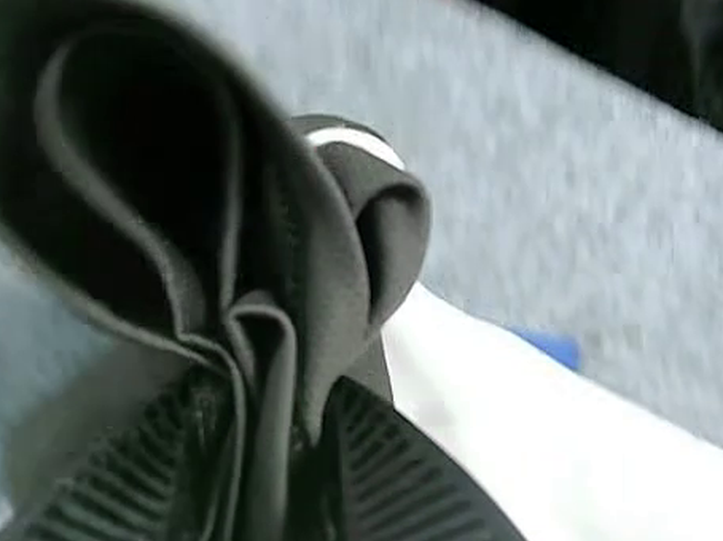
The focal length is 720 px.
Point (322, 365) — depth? approximately 4.6 inches
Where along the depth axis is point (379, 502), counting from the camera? approximately 3.7 inches
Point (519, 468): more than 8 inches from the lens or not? yep
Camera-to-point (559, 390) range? approximately 11.4 inches
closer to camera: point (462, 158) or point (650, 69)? point (462, 158)
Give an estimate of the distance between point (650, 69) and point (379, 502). approximately 18.8 inches
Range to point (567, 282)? approximately 12.1 inches
